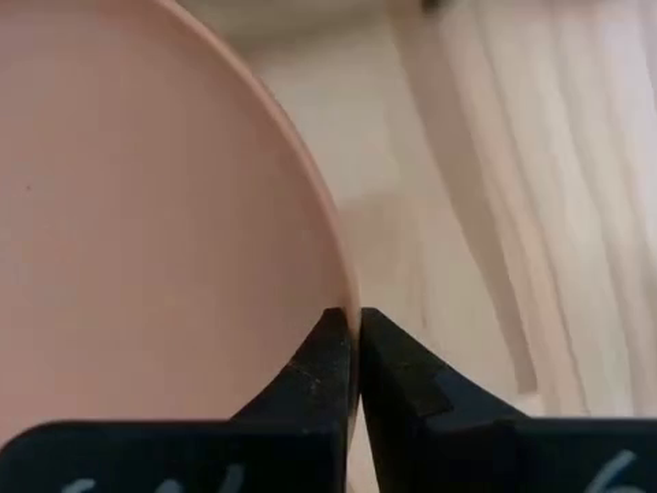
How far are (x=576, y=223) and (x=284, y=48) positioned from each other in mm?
199

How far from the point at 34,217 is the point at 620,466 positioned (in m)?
0.14

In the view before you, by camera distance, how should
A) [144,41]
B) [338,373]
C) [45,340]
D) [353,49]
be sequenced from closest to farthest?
[338,373], [144,41], [45,340], [353,49]

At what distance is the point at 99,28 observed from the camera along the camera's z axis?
111 millimetres

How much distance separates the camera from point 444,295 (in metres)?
0.26

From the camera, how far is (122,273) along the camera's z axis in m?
0.12

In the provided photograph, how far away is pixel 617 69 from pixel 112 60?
276mm

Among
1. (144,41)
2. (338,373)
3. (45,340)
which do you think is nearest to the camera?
(338,373)

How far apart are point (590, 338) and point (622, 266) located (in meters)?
0.05

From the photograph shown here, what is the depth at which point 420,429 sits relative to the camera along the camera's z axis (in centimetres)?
6.0

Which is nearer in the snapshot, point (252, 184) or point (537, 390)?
point (252, 184)

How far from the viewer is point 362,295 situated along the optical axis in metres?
0.26

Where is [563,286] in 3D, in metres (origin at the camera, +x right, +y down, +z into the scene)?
(0.143, 0.025, 0.273)

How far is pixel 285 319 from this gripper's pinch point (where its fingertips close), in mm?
20

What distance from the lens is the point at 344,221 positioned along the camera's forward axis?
25.0 centimetres

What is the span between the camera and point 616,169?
0.27m

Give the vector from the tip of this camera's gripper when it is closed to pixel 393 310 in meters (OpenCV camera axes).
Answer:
(0.030, 0.018, 0.150)

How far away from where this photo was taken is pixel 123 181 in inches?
4.70

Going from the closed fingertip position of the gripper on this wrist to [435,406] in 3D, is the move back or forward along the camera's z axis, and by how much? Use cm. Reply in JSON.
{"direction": "back", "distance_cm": 4.7}

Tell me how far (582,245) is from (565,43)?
0.12 metres

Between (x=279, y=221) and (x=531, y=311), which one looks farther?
(x=531, y=311)

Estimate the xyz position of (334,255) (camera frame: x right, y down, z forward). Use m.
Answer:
(0.001, 0.002, 0.110)

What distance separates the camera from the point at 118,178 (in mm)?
119

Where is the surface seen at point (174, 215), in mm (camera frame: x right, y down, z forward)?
(-42, -8, 119)

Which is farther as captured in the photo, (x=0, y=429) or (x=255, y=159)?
(x=0, y=429)

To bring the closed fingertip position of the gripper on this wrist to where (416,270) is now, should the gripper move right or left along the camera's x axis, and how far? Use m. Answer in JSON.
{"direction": "right", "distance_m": 0.044}

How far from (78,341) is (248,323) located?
55mm
